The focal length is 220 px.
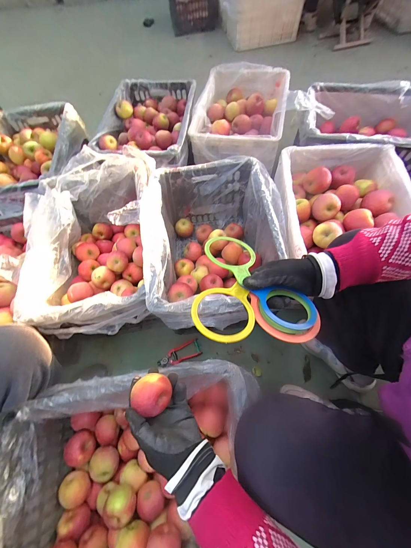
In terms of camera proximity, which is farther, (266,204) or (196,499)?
(266,204)

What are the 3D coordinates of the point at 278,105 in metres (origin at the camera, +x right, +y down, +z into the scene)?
(0.270, -0.624, 0.818)

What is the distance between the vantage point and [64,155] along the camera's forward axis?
0.822 metres

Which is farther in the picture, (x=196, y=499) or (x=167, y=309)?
(x=167, y=309)

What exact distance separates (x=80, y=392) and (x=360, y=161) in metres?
1.052

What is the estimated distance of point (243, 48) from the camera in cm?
154.2

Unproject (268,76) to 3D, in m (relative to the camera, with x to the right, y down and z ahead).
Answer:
(0.269, -0.841, 0.942)

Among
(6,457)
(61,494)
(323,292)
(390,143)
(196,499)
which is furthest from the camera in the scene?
(390,143)

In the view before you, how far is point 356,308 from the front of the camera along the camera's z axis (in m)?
0.548

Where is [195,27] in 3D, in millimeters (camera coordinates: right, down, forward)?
(-69, -1778, 1592)

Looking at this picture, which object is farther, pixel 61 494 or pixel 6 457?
pixel 61 494

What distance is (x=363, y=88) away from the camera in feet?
2.734

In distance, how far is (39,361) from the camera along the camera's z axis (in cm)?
45.1

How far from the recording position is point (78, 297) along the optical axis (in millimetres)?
645

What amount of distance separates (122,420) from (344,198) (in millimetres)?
894

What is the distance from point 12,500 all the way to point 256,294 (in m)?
0.590

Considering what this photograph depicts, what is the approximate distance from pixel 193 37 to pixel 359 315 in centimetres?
188.7

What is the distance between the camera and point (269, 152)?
814 millimetres

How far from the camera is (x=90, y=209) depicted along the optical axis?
31.21 inches

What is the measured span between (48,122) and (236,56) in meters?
1.410

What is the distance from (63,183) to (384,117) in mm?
1196

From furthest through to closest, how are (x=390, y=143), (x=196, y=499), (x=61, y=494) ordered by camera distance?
1. (x=390, y=143)
2. (x=61, y=494)
3. (x=196, y=499)

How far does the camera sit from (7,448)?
0.432m
